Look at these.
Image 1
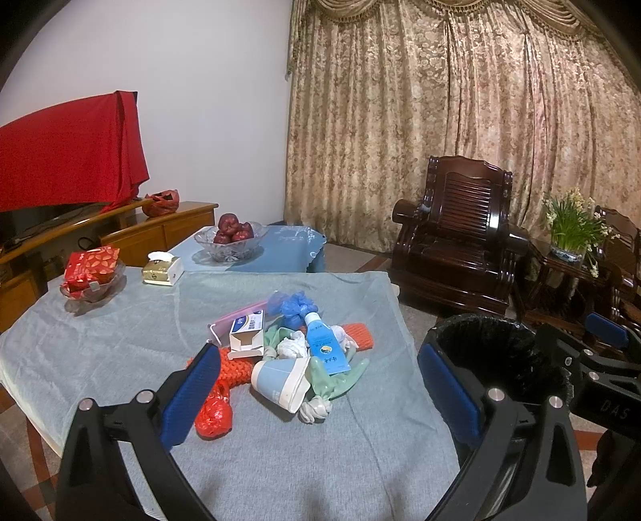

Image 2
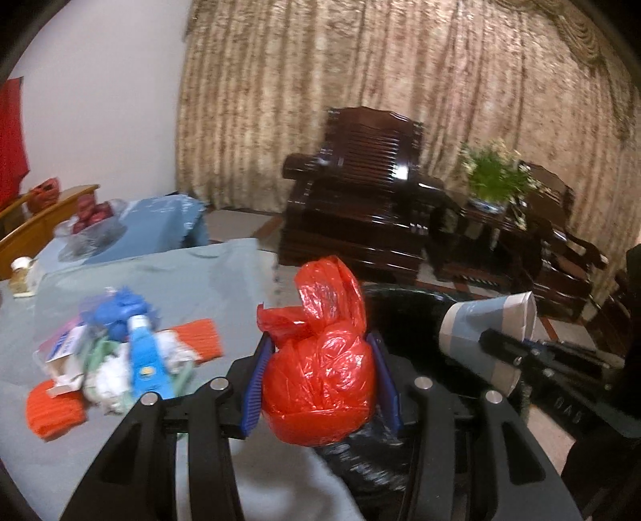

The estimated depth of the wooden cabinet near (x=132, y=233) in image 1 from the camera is 103.7 cm.
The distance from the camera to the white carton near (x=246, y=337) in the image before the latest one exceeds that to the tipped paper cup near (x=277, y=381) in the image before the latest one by 6.2 cm.
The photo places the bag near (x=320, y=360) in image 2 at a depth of 8.9 cm.
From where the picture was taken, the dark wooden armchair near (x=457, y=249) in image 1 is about 145.6 cm away.
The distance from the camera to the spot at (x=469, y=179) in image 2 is 121.8 cm.
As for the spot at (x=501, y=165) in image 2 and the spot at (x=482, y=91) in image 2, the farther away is the spot at (x=482, y=91) in image 2.
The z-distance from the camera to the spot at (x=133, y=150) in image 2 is 142.5 cm.
